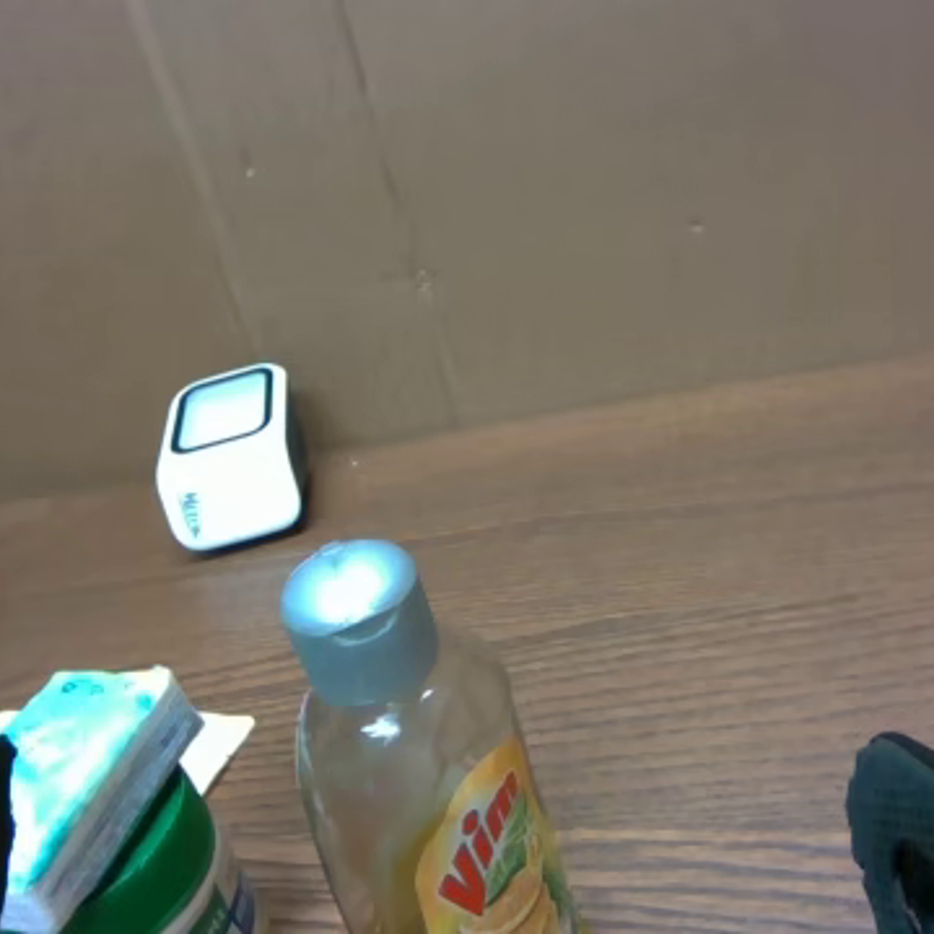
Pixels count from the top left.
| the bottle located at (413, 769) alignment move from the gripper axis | Left 0.8 centimeters and down 6.7 centimeters |
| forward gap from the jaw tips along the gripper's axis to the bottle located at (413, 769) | 6.9 centimeters |
